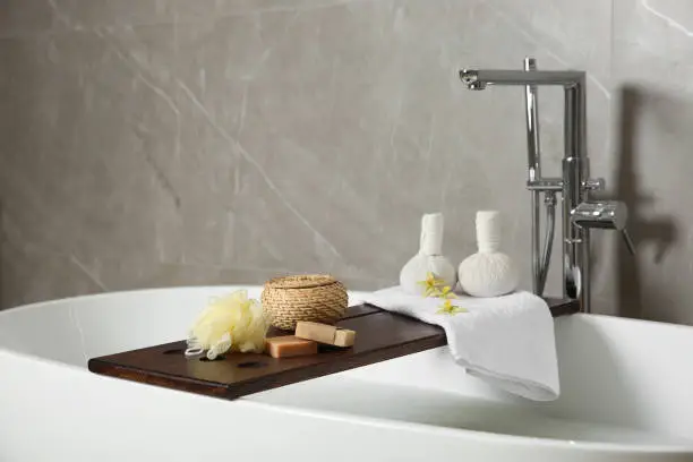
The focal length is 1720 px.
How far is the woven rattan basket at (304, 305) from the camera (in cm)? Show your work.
Opposite edges: (262, 305), (348, 294)
Actual size ≈ 12.1 cm
Apparent size = √((348 - 262)² + (305 - 294)²) = 87 px
Distance = focal length × actual size / apparent size = 1720 × 12.1 / 87 = 239.2 cm
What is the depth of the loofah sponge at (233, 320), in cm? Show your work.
Opposite edges: (191, 327), (269, 327)
Actual size ≈ 10.4 cm
Apparent size = 269 - 191 = 78 px
Distance = focal length × actual size / apparent size = 1720 × 10.4 / 78 = 229.3 cm
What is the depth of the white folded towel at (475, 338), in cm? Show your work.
Opposite edges: (359, 296), (558, 396)
Actual size ≈ 32.4 cm
Apparent size = √((558 - 359)² + (396 - 296)²) = 223 px
Distance = focal length × actual size / apparent size = 1720 × 32.4 / 223 = 249.9 cm
